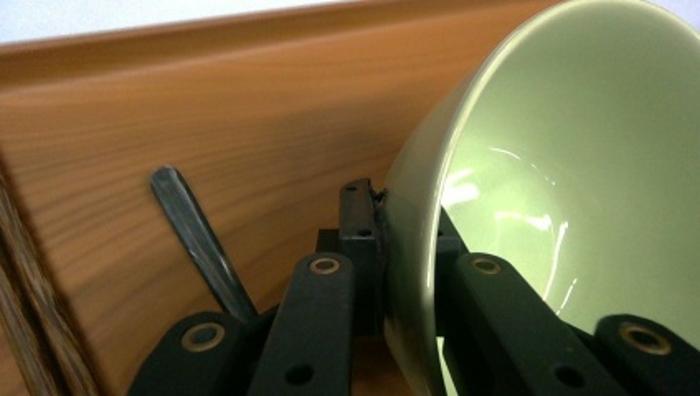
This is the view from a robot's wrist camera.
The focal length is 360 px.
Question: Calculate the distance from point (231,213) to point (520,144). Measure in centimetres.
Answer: 12.7 centimeters or so.

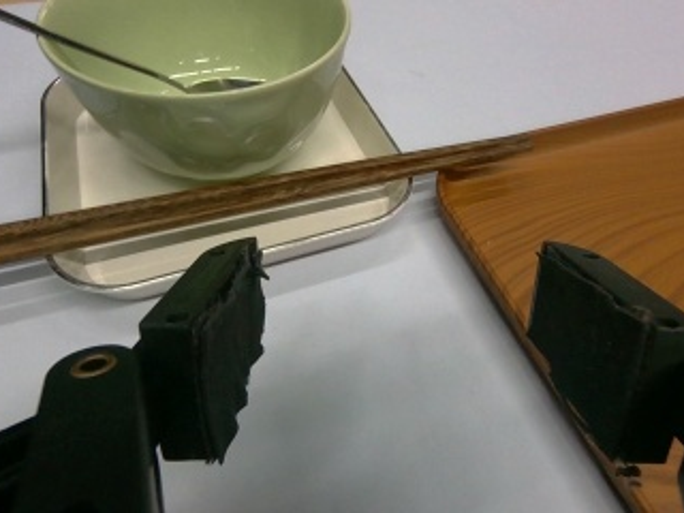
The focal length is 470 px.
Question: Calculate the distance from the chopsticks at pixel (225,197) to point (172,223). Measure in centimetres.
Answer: 2.3 centimeters or so.

